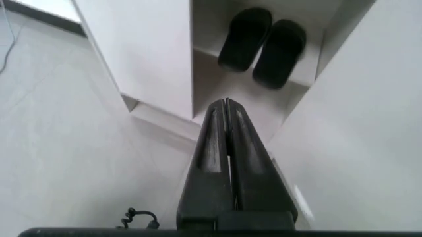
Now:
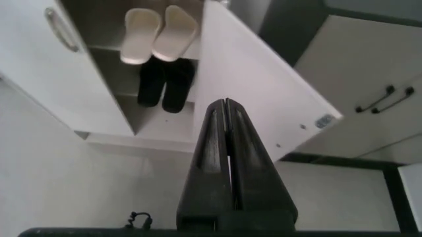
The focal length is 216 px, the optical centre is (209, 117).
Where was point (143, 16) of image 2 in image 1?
out of view
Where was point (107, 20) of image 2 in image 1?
out of view
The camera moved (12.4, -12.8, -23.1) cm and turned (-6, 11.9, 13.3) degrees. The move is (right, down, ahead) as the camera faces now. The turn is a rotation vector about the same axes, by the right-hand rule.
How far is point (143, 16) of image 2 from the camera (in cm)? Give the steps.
Match in image 1: out of view, so can't triangulate
Depth ≈ 60.5 cm
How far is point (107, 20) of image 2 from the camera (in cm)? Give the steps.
Match in image 1: out of view, so can't triangulate
Depth ≈ 61.3 cm
